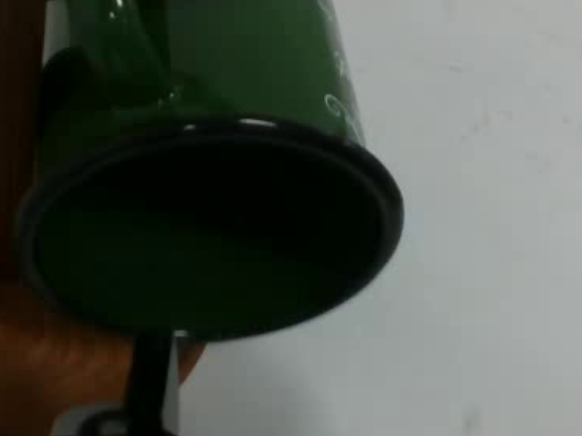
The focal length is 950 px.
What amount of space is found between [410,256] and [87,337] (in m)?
0.11

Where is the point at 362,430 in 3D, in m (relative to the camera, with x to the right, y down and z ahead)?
(0.020, 0.060, 0.268)

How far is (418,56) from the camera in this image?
0.36 m

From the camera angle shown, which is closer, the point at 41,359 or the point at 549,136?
the point at 41,359

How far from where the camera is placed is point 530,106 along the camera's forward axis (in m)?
0.35

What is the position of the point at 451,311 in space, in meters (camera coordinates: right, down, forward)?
(0.049, 0.029, 0.297)

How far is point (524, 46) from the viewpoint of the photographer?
0.37m

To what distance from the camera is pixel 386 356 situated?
0.928ft

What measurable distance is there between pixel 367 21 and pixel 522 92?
6.2 cm

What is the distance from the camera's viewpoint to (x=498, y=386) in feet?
0.94

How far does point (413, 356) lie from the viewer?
11.23 inches

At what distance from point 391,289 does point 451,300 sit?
0.02 m

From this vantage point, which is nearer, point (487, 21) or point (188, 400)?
point (188, 400)

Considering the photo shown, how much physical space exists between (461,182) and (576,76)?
76 mm

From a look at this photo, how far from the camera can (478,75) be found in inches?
14.07

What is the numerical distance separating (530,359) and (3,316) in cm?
15.6

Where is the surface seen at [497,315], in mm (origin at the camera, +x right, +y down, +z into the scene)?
(63, 30, 300)

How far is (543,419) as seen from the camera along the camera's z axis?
28.5 cm

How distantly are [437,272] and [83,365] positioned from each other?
0.12m

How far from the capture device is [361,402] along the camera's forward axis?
27.3 centimetres
